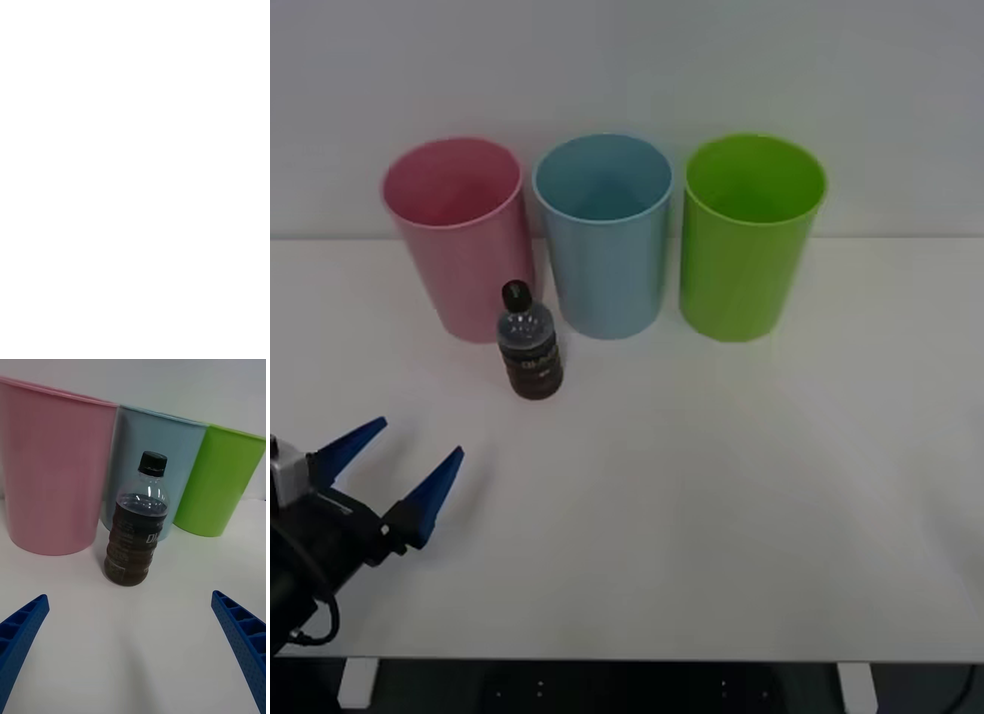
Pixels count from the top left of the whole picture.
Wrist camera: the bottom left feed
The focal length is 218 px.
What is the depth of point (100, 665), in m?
0.213
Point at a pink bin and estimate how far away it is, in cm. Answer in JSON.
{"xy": [52, 470], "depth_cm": 27.3}
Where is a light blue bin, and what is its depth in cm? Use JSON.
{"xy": [180, 445], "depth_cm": 33.5}
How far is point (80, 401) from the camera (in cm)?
23.9
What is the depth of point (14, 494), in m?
0.298
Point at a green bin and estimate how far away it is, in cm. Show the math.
Position in the image: (222, 490)
Opposite edges: (200, 535), (239, 432)
Size in pixels = √((239 − 200)² + (535 − 432)²) = 110 px
True size ≈ 22.1 cm
Depth = focal length × true size / size in pixels = 218 × 22.1 / 110 = 43.8 cm
